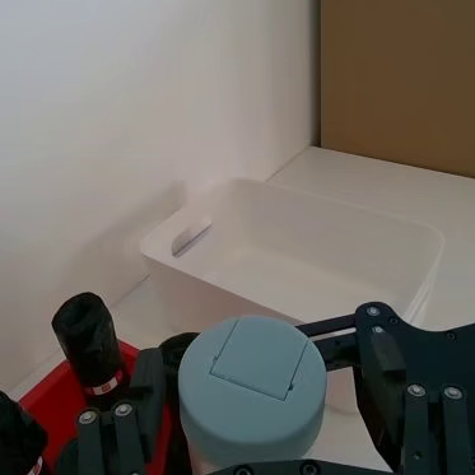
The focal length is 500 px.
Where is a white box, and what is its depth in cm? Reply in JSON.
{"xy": [256, 247], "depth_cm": 71.1}
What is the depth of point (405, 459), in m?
0.139
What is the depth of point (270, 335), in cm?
17.8
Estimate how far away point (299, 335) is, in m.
0.177
